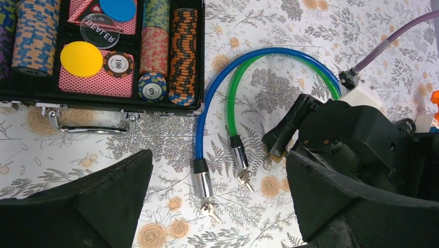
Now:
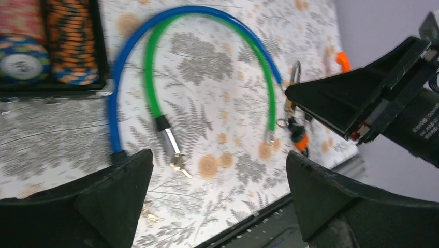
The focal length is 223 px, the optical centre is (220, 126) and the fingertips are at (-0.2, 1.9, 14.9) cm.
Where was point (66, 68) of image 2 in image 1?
[176, 93]
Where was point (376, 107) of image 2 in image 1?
out of view
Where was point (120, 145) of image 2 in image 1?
[202, 154]
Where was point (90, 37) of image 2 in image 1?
[193, 73]
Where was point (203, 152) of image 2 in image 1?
[267, 173]
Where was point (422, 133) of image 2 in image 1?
out of view
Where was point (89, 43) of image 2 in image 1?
[192, 77]
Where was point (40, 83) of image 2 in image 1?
[160, 103]
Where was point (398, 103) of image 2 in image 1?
out of view
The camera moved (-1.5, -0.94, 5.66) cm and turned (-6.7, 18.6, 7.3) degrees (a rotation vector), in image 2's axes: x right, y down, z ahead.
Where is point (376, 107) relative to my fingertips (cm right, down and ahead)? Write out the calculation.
Match in image 1: out of view, so can't triangulate
Depth ≈ 20.5 cm
Right of the camera ≈ 14.5 cm
Down from the camera ≈ -1.7 cm
From the fingertips = (right, down, depth) − fingertips = (14.5, -1.7, 20.5) − (-0.2, 1.9, 14.9) = (14.7, -3.6, 5.6) cm
Between the fingers? no
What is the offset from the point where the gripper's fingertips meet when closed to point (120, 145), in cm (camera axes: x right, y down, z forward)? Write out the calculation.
Match in image 1: (202, 154)
Lens distortion: small
Without the rotation = (202, 154) rotated by (6.7, -18.6, -7.3) degrees = (127, 136)
Parallax in y = 136 − 145 = -9 px, too small to triangulate
Depth ≈ 27.3 cm
Right of the camera = (x − centre x) × depth ÷ focal length = (120 − 220) × 27.3 ÷ 223 = -12.2 cm
Down from the camera = (y − centre y) × depth ÷ focal length = (145 − 126) × 27.3 ÷ 223 = 2.3 cm
From the fingertips = (right, down, depth) − fingertips = (-12.2, 2.3, 27.3) − (-0.2, 1.9, 14.9) = (-12.0, 0.4, 12.4) cm
Between the fingers? no
